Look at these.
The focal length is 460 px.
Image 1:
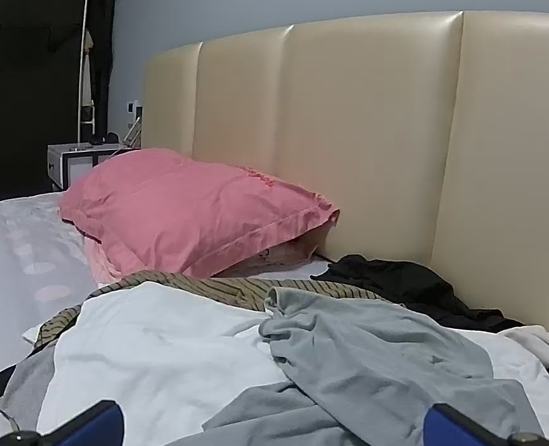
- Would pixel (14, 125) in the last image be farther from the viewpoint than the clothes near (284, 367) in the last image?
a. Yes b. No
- a
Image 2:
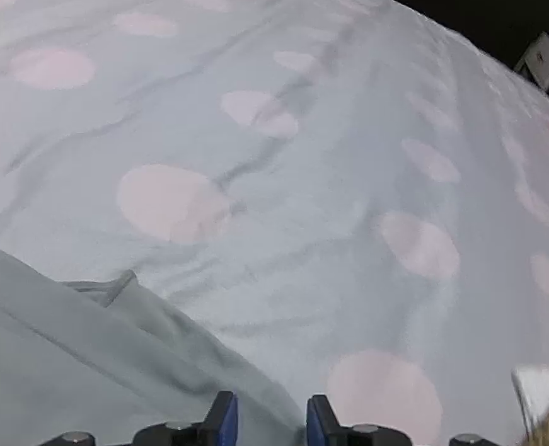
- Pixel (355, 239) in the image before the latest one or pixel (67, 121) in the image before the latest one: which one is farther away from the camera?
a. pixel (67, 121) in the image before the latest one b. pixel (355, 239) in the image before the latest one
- a
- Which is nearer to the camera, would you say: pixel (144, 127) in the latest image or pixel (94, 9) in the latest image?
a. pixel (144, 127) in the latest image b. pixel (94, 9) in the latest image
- a
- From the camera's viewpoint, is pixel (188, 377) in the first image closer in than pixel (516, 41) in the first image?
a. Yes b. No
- a
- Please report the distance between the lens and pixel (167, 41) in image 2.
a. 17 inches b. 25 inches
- a
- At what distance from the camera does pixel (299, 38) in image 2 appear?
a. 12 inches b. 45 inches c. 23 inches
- c
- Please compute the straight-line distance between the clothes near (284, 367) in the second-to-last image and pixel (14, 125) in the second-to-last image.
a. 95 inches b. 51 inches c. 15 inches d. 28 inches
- a
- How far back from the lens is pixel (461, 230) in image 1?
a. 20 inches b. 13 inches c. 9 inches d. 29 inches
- d
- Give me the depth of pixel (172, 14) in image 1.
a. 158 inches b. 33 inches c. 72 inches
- c
